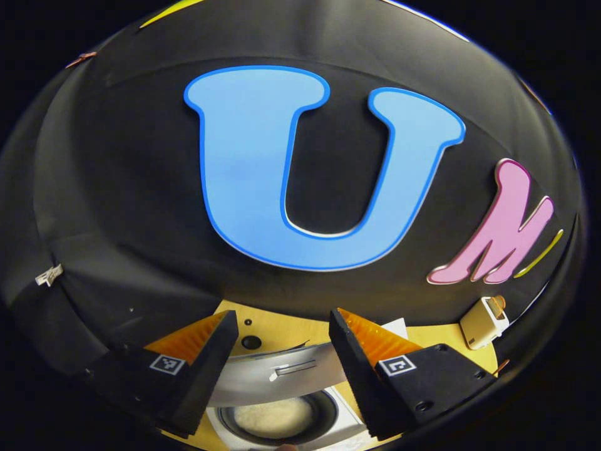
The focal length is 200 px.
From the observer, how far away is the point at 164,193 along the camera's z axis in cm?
26.1

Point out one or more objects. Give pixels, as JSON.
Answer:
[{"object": "raised lid", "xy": [279, 373]}, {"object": "rice cooker", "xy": [285, 413]}]

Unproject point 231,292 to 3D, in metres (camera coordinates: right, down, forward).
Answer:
(-0.165, 0.184, 0.441)

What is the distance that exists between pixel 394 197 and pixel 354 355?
21.6 cm

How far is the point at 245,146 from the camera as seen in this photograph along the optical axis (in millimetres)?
217

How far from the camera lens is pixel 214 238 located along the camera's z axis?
1.006 feet

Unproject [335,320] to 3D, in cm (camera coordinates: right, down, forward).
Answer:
(2.9, 8.5, 14.2)

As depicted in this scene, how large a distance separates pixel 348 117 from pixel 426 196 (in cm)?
15.4

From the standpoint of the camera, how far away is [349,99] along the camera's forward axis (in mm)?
176

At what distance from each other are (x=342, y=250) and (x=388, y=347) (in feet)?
0.688

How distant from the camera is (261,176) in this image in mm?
240

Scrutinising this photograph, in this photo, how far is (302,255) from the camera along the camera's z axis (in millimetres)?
305

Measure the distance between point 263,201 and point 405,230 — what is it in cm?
20.5

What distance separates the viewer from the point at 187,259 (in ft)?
1.155

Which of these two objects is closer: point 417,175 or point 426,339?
point 417,175

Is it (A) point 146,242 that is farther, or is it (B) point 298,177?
(A) point 146,242

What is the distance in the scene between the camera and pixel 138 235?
1.047ft
